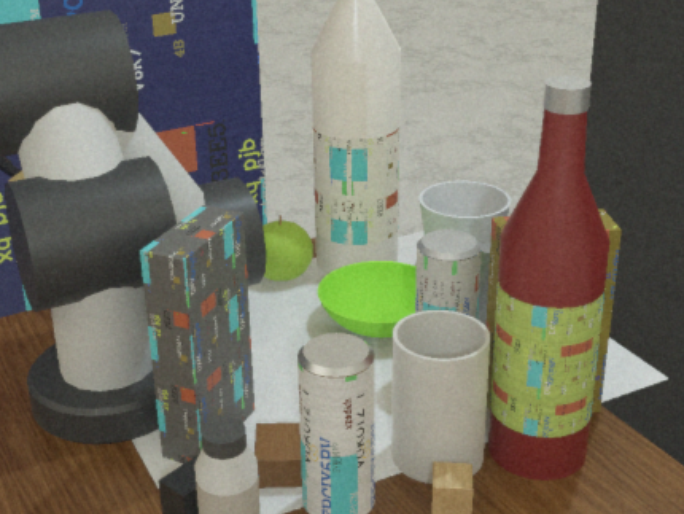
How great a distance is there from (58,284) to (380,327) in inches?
11.88

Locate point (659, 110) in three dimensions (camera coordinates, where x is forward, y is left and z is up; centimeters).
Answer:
(121.2, -36.7, 16.9)

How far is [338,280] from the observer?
1026 millimetres

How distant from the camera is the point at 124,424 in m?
0.83

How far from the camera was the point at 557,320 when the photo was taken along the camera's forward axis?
2.408 ft

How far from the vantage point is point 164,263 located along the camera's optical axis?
0.73 m

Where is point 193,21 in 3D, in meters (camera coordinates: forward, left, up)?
(1.298, 0.187, 0.297)

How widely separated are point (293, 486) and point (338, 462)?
0.266 feet

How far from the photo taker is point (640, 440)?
2.763ft

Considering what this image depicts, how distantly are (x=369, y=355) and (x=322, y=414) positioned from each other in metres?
0.05

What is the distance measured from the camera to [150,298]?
0.76 m

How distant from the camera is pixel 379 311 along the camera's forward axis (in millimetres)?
1018

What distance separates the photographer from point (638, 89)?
1233 mm

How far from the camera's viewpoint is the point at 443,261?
0.84m

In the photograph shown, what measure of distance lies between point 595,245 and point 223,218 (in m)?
0.27

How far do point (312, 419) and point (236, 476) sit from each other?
6.4 centimetres

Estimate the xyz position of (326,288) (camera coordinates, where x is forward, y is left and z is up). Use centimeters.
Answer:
(101.0, 1.5, -3.1)

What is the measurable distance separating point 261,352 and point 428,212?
0.21 meters
